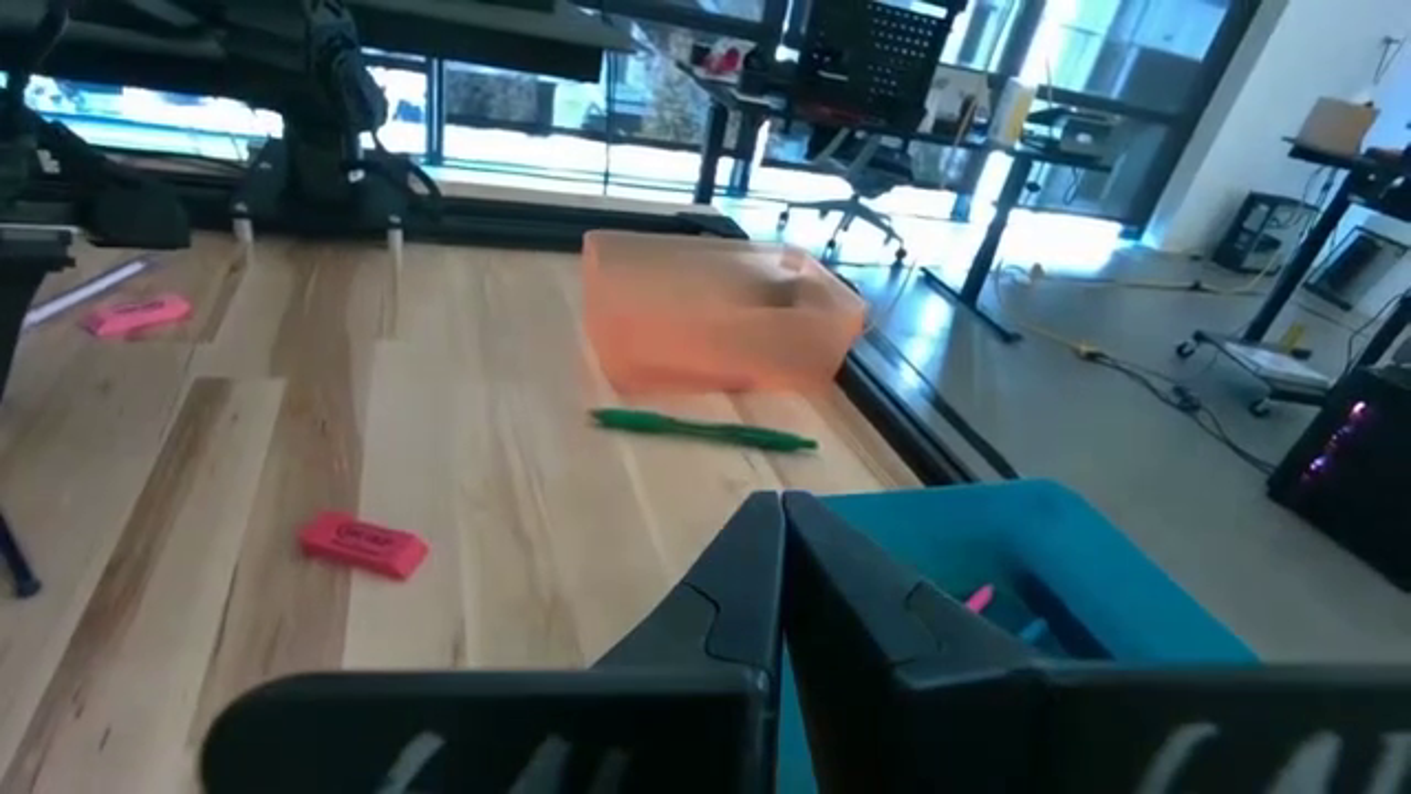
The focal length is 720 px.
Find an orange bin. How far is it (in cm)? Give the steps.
Pixel: (722, 316)
Opposite edges: (585, 312), (865, 312)
Apparent size = 865 − 585 = 280 px
Actual size ≈ 19.2 cm
Depth = focal length × actual size ÷ apparent size = 720 × 19.2 ÷ 280 = 49.4 cm
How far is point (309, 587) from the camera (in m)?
0.286
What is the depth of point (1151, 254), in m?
4.672
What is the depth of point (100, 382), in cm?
36.5
